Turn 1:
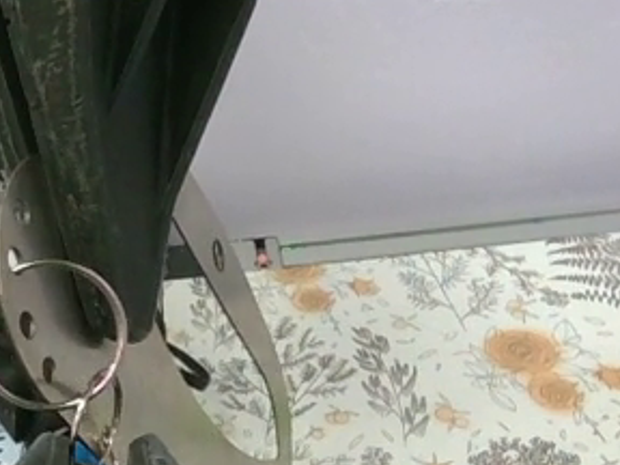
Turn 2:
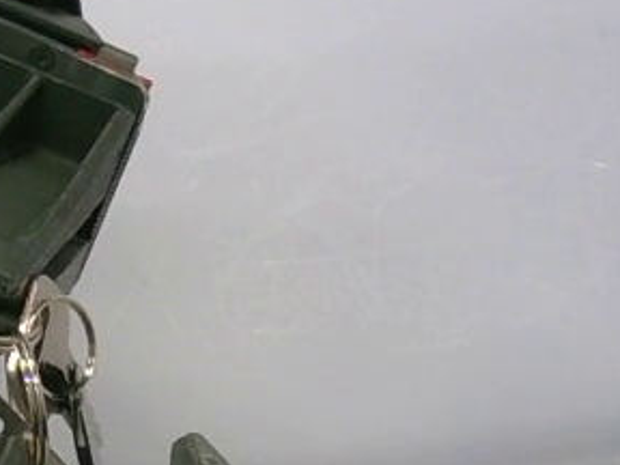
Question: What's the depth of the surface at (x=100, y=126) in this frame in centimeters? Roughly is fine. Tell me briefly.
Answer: Around 21 centimeters.

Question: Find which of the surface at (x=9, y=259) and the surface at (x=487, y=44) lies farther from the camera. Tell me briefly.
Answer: The surface at (x=487, y=44) sits farther back.

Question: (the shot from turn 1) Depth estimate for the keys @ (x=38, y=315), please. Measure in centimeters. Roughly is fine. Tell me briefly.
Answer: 15 centimeters.

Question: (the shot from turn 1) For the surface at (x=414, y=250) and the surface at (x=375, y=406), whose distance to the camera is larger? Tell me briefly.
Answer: That's the surface at (x=414, y=250).

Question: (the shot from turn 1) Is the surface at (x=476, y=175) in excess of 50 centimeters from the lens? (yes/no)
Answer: yes

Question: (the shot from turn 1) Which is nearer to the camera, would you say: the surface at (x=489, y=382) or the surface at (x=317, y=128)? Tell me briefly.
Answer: It's the surface at (x=489, y=382).

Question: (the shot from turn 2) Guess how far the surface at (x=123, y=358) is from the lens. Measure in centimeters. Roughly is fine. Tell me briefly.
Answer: Looks like 82 centimeters.

